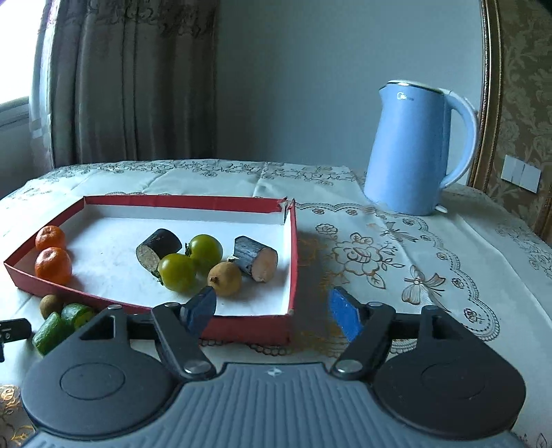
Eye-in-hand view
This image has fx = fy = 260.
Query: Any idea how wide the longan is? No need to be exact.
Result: 3 centimetres.
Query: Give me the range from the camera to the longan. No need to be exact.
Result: 21 centimetres.
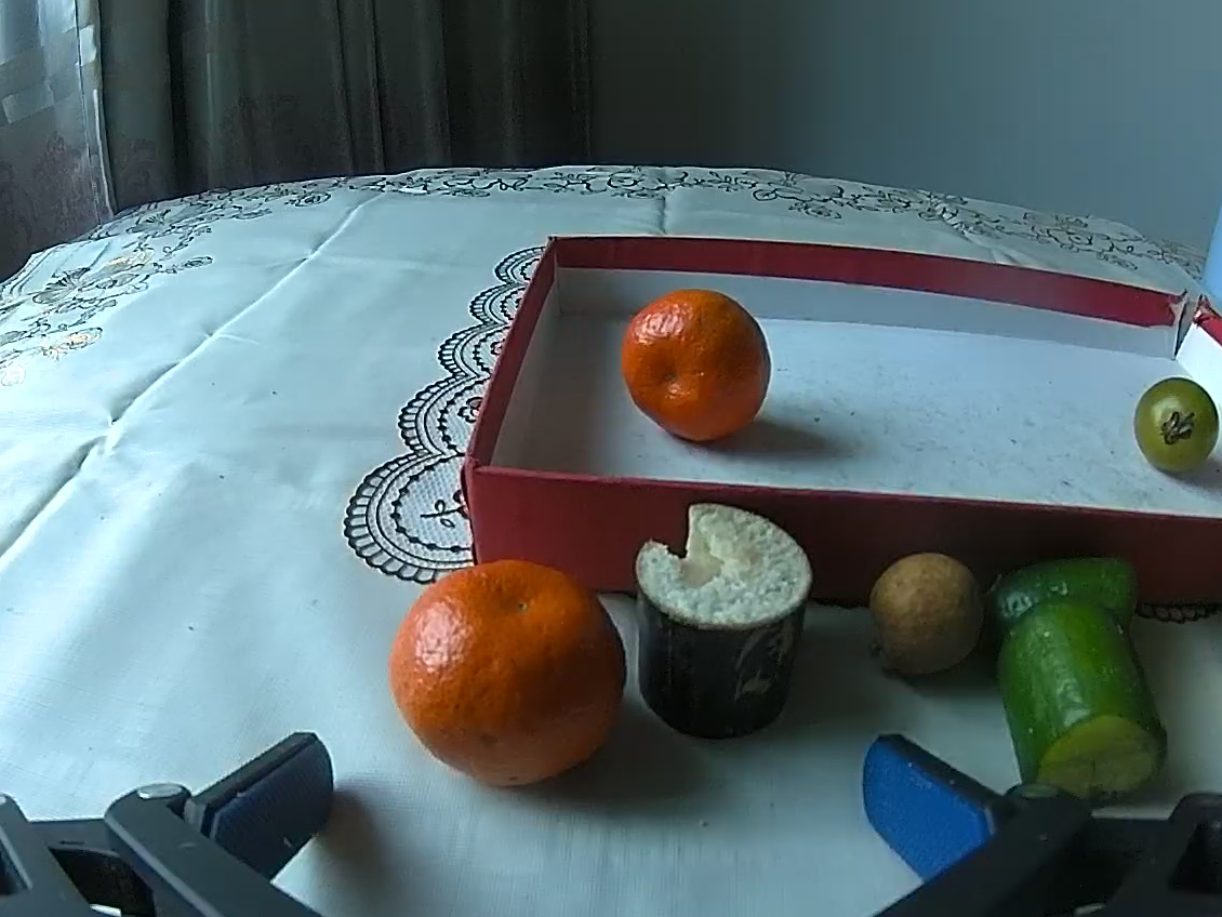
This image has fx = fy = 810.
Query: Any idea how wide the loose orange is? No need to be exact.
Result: 4 centimetres.
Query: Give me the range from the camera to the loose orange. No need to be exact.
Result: 14 centimetres.
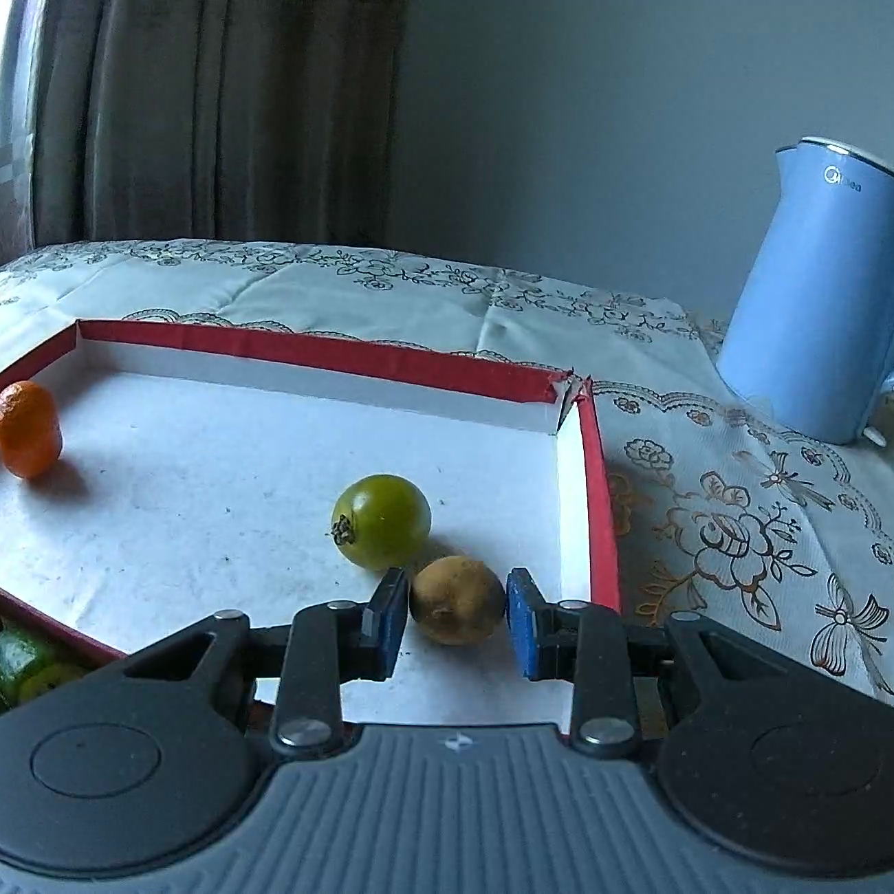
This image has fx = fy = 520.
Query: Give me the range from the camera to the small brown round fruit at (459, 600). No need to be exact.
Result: 13 centimetres.
